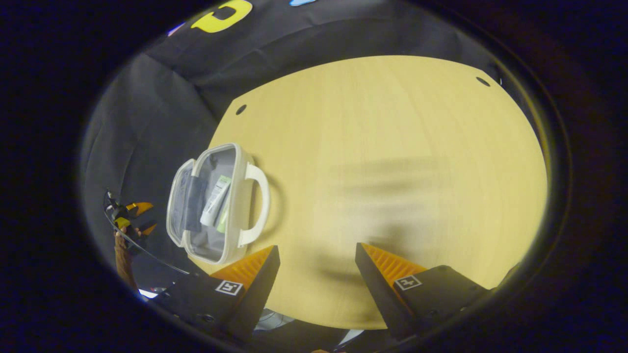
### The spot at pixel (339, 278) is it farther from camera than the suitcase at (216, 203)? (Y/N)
N

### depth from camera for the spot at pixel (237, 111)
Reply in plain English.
Looking through the camera, the spot at pixel (237, 111) is about 18.0 inches away.

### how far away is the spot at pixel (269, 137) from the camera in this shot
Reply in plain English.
From the viewpoint of this photo, the spot at pixel (269, 137) is 12.9 inches away.

